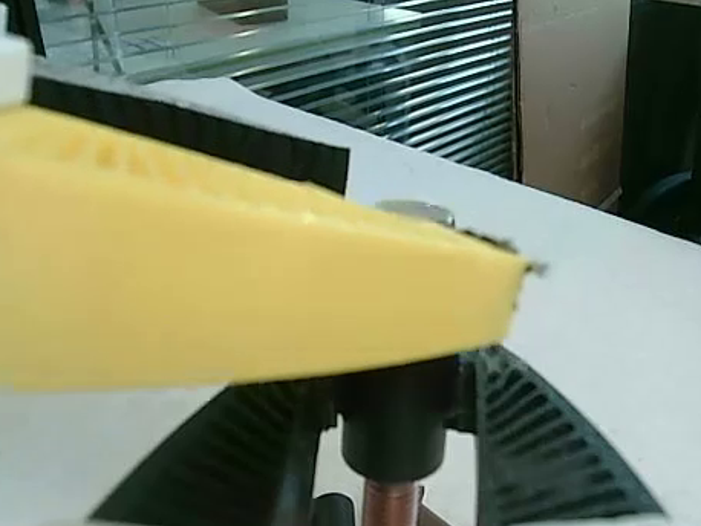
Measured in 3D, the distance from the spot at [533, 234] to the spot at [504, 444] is forty-one centimetres.
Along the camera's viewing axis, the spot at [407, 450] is thirteen centimetres out.
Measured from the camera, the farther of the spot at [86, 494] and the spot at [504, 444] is the spot at [86, 494].
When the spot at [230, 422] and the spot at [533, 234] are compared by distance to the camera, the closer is the spot at [230, 422].
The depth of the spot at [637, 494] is eight centimetres.
